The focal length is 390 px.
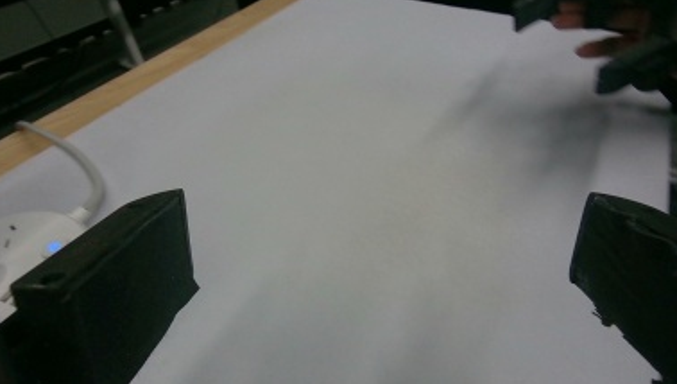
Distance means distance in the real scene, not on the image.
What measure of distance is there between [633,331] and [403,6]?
23.15 inches

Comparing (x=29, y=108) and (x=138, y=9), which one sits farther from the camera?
(x=138, y=9)

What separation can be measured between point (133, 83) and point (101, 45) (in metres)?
1.41

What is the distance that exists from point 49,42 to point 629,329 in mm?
1964

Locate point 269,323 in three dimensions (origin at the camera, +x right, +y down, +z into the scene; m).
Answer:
(-0.043, 0.082, 0.243)

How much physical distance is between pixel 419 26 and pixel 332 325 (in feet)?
1.42

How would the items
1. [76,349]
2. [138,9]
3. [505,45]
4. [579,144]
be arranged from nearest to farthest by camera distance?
1. [76,349]
2. [579,144]
3. [505,45]
4. [138,9]

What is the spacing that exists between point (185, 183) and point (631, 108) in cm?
42.3

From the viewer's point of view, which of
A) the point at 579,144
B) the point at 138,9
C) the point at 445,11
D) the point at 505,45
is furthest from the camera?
the point at 138,9

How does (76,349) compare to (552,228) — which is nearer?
(76,349)

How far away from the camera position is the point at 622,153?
32.8cm

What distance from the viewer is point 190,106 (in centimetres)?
41.7

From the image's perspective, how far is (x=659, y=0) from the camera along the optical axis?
0.839ft

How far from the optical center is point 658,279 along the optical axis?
6.6 centimetres

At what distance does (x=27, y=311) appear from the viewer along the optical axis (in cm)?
5.7

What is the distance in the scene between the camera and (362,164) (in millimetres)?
340

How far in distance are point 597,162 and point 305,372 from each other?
0.29 metres

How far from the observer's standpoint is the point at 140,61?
1.62 meters

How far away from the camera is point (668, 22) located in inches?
9.60

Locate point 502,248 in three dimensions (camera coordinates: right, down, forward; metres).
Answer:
(0.115, 0.040, 0.271)

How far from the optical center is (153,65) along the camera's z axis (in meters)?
0.51

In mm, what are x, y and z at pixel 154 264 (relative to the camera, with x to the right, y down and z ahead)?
(-36, 14, 76)

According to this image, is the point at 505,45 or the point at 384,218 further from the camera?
the point at 505,45
